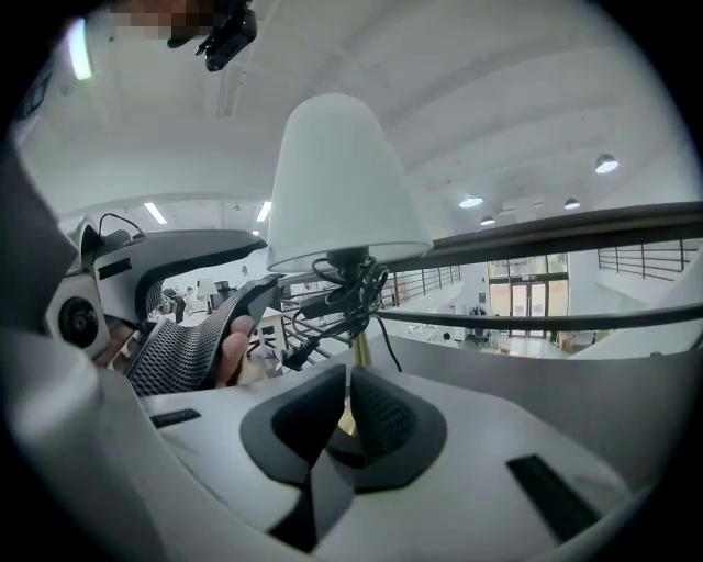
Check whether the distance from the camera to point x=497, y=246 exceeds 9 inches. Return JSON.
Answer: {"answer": true}
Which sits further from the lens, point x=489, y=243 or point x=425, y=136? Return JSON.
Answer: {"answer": "point x=425, y=136"}
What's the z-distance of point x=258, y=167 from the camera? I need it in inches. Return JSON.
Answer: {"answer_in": 67.2}
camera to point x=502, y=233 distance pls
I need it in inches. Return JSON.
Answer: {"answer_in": 11.0}
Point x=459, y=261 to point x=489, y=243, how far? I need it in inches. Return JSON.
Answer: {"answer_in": 3.4}
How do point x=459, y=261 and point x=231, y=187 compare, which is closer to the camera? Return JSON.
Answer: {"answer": "point x=459, y=261"}
